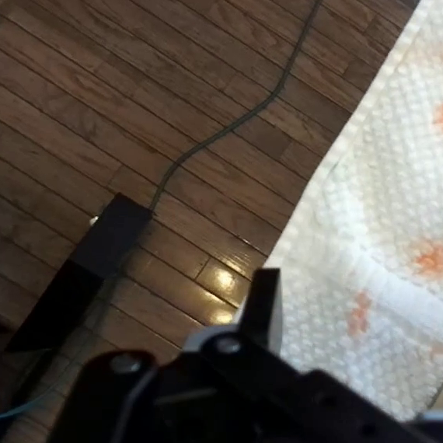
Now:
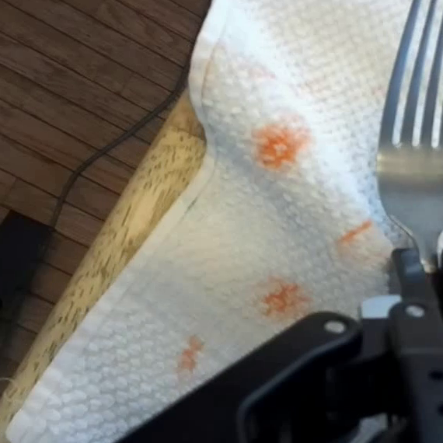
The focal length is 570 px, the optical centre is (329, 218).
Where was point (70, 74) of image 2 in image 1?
[178, 69]
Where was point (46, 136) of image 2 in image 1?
[151, 126]
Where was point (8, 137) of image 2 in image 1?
[117, 125]
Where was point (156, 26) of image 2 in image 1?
[262, 28]
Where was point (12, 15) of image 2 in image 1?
[131, 11]
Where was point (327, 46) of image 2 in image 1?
out of view
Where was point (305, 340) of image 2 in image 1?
on the gripper
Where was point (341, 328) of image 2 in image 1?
on the gripper
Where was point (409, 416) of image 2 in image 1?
on the gripper
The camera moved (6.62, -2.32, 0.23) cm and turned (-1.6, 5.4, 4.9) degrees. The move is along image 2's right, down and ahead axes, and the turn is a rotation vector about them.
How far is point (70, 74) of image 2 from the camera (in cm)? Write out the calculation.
In image 1: (178, 69)
Lens distortion: small
Without the rotation = (178, 69) rotated by (1.6, -5.4, -4.9) degrees = (104, 63)
Shift in x = 104 - 70 = 34 px
Pixels from centre = 104 - 329 = -225 px
Depth = (focal length * move right - pixels from centre * move ahead) / shift = (570 * 6.62 - (-225) * 0.23) / 34 = (3773.4 - (-51.75)) / 34 = 3825.15 / 34 = 112.5 cm
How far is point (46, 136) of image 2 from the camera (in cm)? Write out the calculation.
In image 1: (151, 126)
Lens distortion: small
Without the rotation = (151, 126) rotated by (1.6, -5.4, -4.9) degrees = (81, 125)
Shift in x = 81 - 46 = 35 px
Pixels from centre = 81 - 329 = -248 px
Depth = (focal length * move right - pixels from centre * move ahead) / shift = (570 * 6.62 - (-248) * 0.23) / 35 = (3773.4 - (-57.04)) / 35 = 3830.44 / 35 = 109.4 cm
